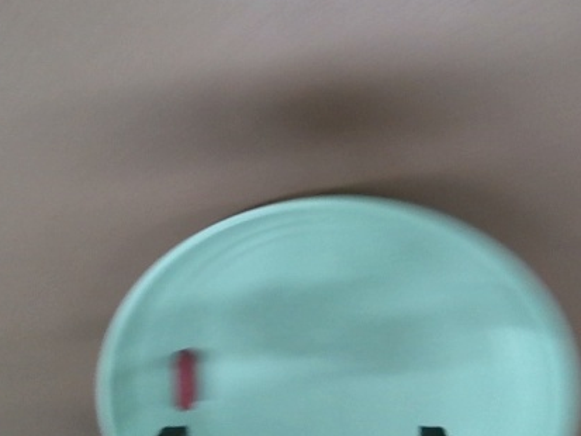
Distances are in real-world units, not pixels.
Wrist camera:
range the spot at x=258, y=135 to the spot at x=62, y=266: 103 mm
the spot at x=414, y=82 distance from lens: 204 mm
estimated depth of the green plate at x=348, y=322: 232 mm
